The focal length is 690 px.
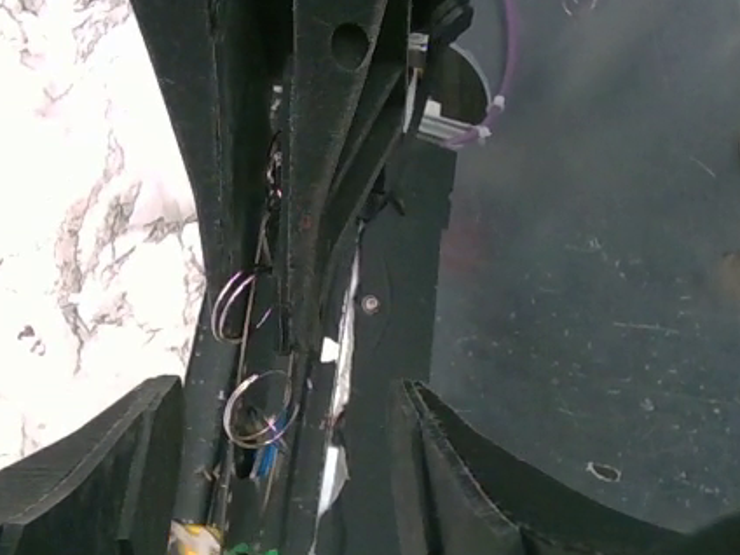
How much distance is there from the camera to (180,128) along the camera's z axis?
0.503ft

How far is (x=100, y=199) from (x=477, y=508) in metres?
0.389

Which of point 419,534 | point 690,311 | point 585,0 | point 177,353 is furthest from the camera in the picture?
point 585,0

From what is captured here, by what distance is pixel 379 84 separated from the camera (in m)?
0.177

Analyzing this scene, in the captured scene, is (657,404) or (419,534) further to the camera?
(657,404)

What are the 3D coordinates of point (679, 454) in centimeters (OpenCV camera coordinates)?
(22.3, 12.8, 50.4)

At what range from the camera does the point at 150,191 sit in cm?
42.9

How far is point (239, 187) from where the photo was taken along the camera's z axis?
0.167 meters

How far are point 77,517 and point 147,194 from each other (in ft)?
1.219

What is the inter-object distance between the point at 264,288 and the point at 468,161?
1.221 feet

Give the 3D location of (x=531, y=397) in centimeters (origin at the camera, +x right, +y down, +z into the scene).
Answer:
(11.0, 8.2, 47.6)

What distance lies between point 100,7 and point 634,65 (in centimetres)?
44.6

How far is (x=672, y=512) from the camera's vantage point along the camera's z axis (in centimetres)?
48.6

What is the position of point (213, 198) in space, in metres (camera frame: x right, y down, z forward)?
(-0.037, -0.019, 0.160)

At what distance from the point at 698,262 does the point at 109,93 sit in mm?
469

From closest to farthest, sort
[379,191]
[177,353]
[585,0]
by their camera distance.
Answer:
[177,353], [379,191], [585,0]

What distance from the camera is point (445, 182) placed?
20.08 inches

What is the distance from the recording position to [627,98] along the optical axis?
1.992 ft

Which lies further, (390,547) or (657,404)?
(657,404)

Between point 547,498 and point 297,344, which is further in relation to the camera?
point 297,344

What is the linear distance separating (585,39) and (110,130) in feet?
1.348

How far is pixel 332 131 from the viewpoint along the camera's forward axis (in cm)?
15.1

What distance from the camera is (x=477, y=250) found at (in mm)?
500
